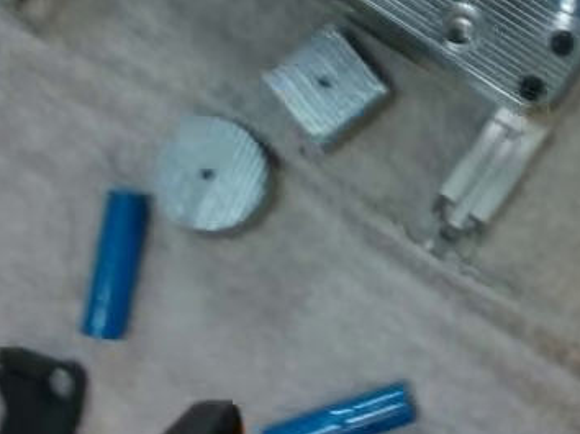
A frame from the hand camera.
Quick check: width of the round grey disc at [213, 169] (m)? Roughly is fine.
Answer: about 0.05 meters
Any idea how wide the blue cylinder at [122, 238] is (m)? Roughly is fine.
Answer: about 0.02 meters
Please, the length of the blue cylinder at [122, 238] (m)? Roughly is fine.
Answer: about 0.06 meters
